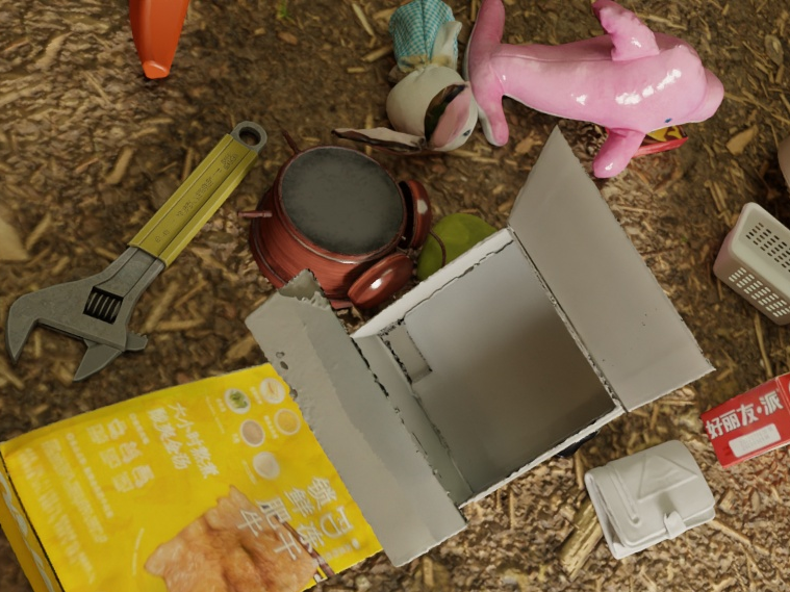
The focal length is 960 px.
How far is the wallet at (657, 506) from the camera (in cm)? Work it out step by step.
Edges: (598, 520), (705, 478)
Actual size ≈ 10.1 cm
Size in the image = √((705 − 598)² + (520 − 478)²) = 115 px
Depth = focal length × actual size ÷ size in the image = 960 × 10.1 ÷ 115 = 84.3 cm
